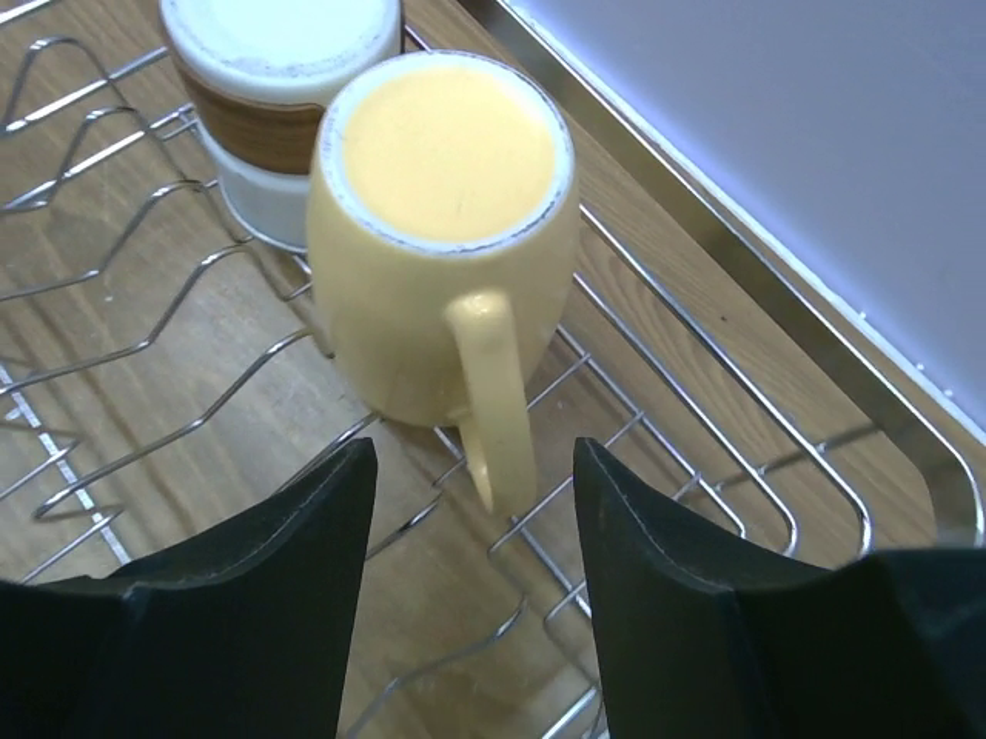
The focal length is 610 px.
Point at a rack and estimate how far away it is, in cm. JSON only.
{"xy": [73, 499], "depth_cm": 23.1}
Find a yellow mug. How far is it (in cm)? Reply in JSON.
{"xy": [442, 200], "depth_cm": 13.0}
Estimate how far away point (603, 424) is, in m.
0.25
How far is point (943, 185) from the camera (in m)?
0.22
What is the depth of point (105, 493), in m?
0.23
